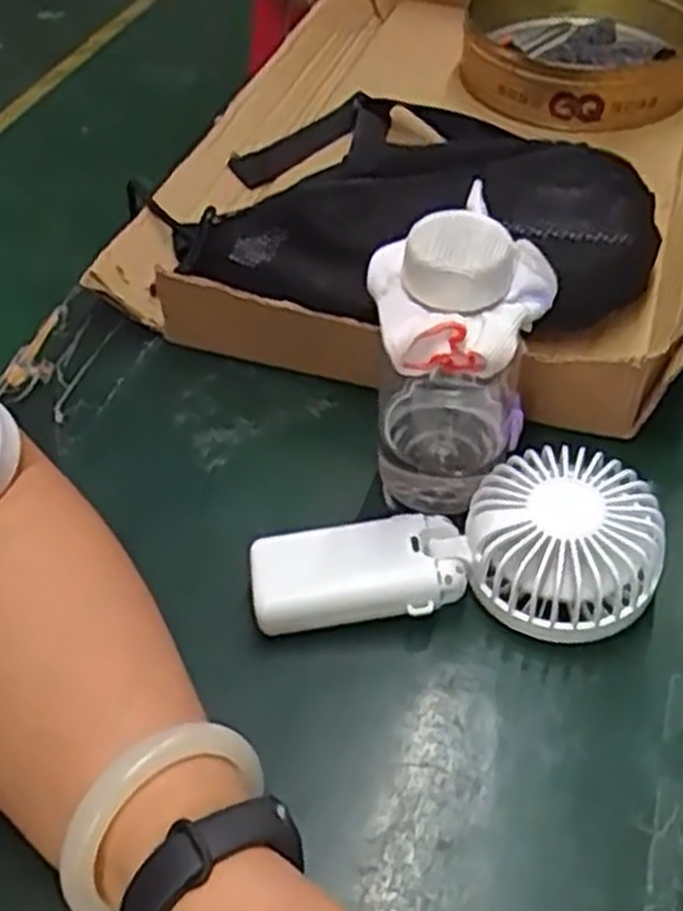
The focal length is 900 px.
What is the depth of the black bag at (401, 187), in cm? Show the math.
Edges: (126, 187), (644, 292)
Actual size ≈ 31.2 cm
Size in pixels = √((644 - 126)² + (292 - 187)²) = 529 px
Depth = focal length × actual size / size in pixels = 900 × 31.2 / 529 = 53.1 cm
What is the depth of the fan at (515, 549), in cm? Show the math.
Edges: (250, 544), (666, 544)
Actual size ≈ 18.7 cm
Size in pixels = 666 - 250 = 416 px
Depth = focal length × actual size / size in pixels = 900 × 18.7 / 416 = 40.5 cm
